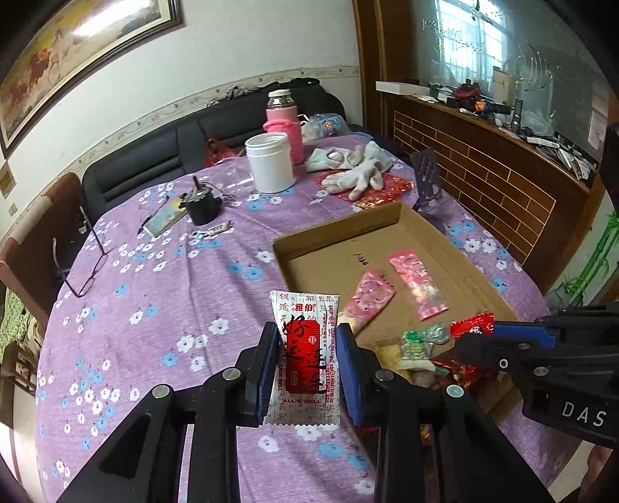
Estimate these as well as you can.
the spot at [265, 343] camera distance (mm)	98
the spot at [419, 90] camera distance (mm)	885
the spot at [129, 178] camera distance (mm)	1137
the spot at [310, 290] camera distance (mm)	285
the spot at [298, 236] camera distance (mm)	305
the spot at [432, 400] camera distance (mm)	65
dist the spot at [432, 400] to the spot at [298, 236] (mm)	261
